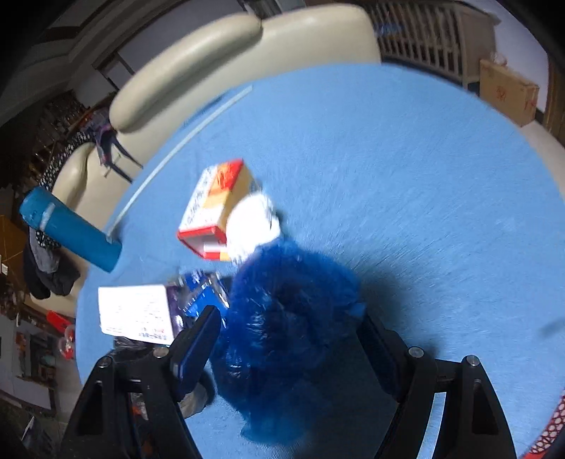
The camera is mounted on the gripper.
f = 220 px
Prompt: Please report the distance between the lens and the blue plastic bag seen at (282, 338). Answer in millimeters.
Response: 86 millimeters

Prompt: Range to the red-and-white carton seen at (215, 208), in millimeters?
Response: 157 millimeters

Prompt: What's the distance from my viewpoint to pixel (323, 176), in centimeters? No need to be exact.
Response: 19 centimeters

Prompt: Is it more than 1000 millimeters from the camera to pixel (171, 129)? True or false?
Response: false

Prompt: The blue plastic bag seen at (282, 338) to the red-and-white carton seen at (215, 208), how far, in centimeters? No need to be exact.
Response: 11 centimeters

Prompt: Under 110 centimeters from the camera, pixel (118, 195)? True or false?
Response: true

